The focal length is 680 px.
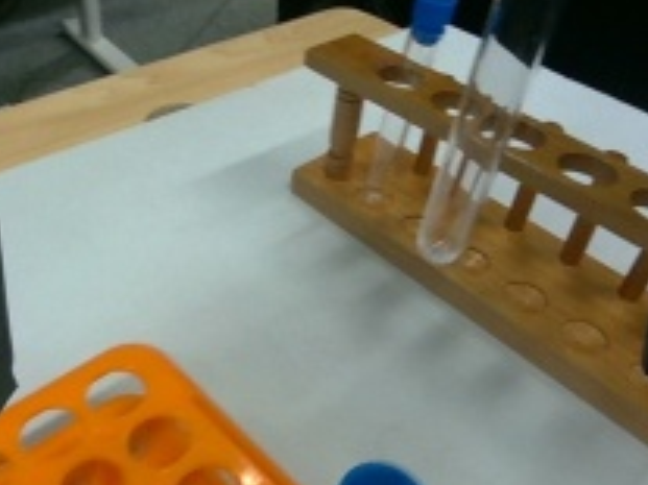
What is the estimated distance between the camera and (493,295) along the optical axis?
312 mm

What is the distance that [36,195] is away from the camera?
1.145 feet

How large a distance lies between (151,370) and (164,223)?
5.53 inches

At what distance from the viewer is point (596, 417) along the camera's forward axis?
286 millimetres

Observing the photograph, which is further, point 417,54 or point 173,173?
point 173,173

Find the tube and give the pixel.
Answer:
(486, 126)

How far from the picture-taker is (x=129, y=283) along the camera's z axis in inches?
12.20

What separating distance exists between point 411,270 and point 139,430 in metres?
0.17

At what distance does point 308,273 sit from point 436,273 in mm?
60

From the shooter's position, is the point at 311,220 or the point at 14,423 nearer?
the point at 14,423

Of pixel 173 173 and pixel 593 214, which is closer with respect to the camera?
pixel 593 214

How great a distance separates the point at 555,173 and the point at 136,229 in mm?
198

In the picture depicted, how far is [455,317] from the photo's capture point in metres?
0.32

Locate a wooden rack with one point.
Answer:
(540,267)

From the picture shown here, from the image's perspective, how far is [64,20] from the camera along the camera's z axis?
1.89m

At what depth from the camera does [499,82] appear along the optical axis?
0.16 metres

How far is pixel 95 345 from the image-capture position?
0.28 m

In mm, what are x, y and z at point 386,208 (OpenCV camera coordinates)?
(31, -18, 352)

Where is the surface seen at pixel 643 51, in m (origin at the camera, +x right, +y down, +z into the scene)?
(0.419, -0.253, 0.927)
